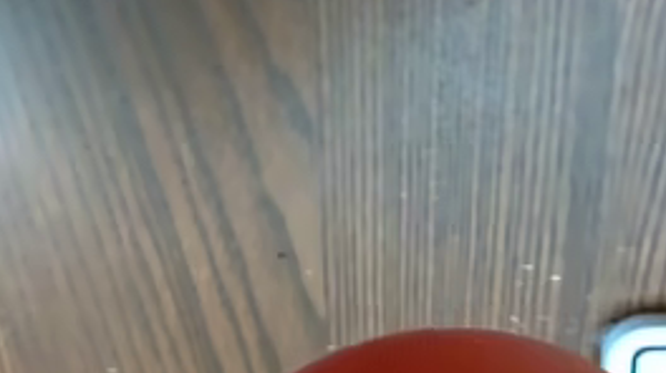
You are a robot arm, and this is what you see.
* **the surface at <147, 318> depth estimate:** 29 centimetres.
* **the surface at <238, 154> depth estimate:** 27 centimetres.
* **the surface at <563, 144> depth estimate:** 28 centimetres.
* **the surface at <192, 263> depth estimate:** 28 centimetres.
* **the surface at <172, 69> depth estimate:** 26 centimetres.
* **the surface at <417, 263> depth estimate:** 29 centimetres.
